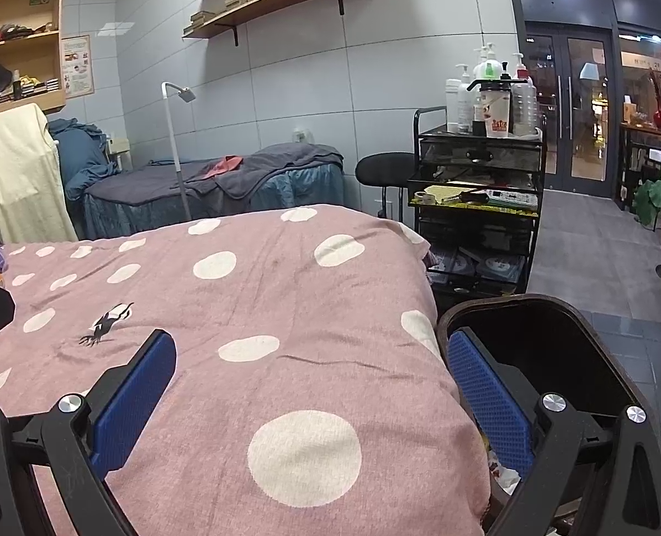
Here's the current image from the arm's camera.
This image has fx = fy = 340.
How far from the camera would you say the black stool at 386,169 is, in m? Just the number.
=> 1.211
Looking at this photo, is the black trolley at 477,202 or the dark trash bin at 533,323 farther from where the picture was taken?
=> black trolley
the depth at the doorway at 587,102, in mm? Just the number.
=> 2833
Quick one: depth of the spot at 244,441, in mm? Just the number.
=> 193
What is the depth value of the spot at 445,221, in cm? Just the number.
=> 90.8
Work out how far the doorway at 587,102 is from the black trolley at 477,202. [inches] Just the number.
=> 154.8
